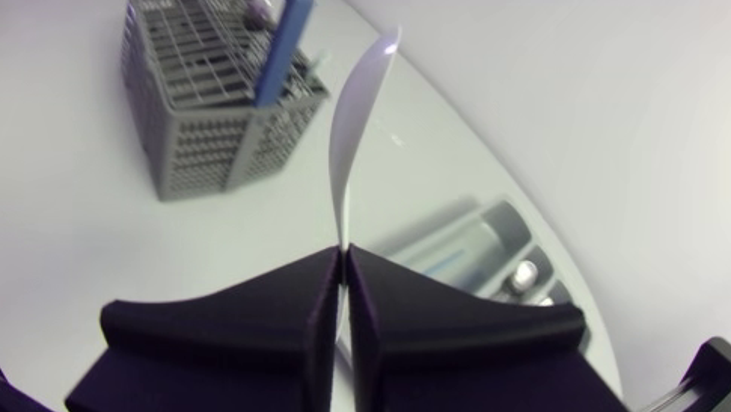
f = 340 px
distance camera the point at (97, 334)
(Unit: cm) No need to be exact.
Approximately 19 centimeters.
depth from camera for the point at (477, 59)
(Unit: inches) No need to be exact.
The depth is 26 inches.
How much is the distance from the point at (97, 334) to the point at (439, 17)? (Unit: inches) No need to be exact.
It comes to 32 inches.
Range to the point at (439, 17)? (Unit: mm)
Depth: 675 millimeters.
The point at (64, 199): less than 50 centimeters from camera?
yes
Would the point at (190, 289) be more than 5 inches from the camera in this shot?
yes
